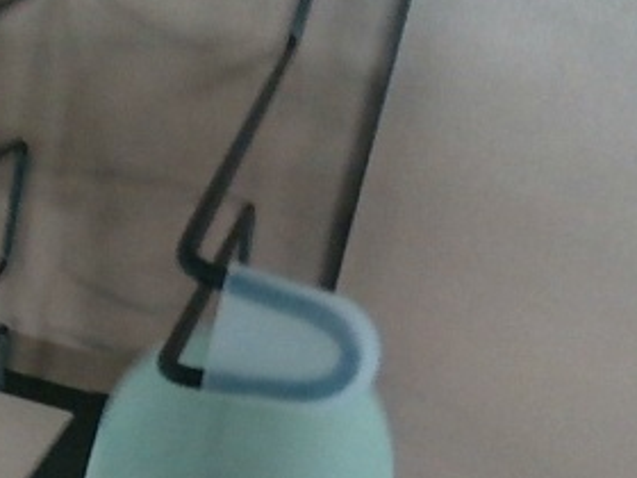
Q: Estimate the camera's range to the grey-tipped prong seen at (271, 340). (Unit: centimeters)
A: 13.3 centimeters
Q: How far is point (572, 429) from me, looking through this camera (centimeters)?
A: 29.0 centimeters
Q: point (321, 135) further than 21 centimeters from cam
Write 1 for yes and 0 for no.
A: 1
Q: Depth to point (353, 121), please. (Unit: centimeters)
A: 26.5 centimeters
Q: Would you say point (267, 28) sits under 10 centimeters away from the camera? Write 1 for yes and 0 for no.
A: 0
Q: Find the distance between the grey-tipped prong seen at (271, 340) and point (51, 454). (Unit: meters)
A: 0.179 meters
